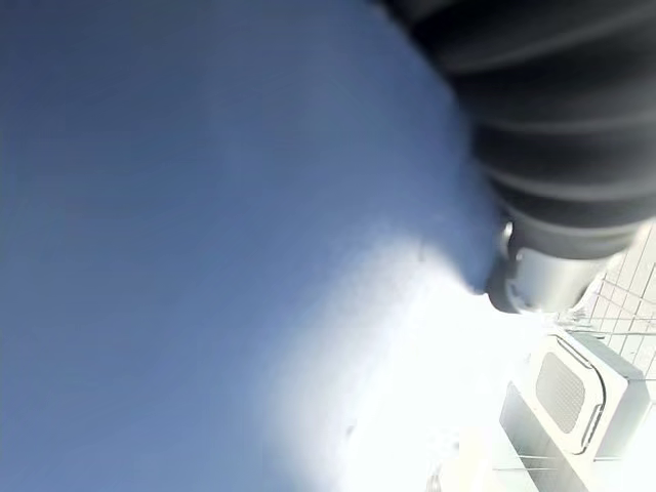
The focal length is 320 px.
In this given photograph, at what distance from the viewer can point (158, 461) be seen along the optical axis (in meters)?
0.075

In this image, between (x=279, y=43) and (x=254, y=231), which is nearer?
(x=279, y=43)

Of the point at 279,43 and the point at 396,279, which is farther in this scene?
the point at 396,279

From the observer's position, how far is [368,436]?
9.5cm

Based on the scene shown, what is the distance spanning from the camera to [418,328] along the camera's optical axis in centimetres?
8.7

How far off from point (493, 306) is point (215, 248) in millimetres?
89

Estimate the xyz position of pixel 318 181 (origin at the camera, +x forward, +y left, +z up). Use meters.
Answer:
(0.072, 0.004, 0.019)

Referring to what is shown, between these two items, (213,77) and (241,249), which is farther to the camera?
(241,249)

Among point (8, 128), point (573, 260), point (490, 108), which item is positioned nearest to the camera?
point (8, 128)

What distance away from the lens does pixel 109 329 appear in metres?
0.060

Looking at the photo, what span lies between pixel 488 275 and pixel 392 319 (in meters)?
0.035

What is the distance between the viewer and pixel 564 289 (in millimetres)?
94

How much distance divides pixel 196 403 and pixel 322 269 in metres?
0.043

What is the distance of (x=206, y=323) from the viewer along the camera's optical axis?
0.070 meters

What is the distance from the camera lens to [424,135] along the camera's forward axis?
0.218 ft

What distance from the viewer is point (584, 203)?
0.071 m

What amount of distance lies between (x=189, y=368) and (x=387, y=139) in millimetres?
64

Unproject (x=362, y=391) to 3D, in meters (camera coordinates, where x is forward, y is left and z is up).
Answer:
(0.088, -0.007, -0.035)

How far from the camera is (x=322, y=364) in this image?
8.4 cm

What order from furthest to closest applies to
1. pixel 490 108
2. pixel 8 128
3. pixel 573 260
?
pixel 573 260 → pixel 490 108 → pixel 8 128

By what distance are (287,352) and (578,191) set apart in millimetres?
75

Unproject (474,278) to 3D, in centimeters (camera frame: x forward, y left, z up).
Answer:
(9.4, -4.1, -0.4)

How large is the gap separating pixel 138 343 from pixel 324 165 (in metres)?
0.052
